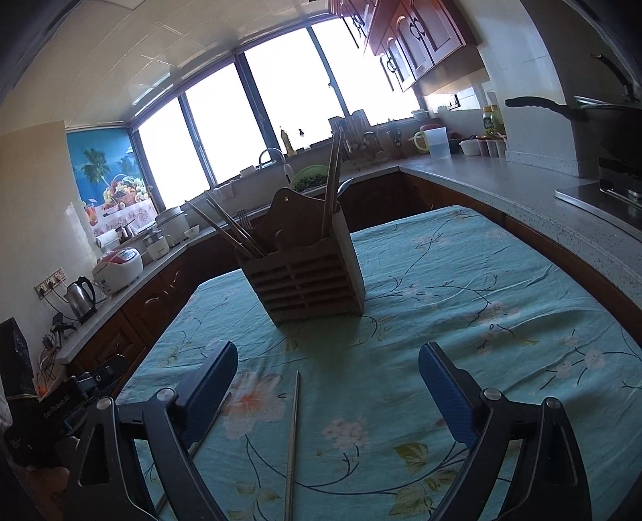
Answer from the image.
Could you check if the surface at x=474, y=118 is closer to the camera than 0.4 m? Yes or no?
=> No.
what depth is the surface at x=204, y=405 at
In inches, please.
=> 2.9 in.
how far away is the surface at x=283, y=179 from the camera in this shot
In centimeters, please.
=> 164.6 cm.
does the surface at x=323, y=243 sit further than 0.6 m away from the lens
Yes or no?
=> No.
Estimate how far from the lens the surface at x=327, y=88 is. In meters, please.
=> 1.480 m.
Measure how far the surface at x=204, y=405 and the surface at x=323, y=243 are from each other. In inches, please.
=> 8.7 in.
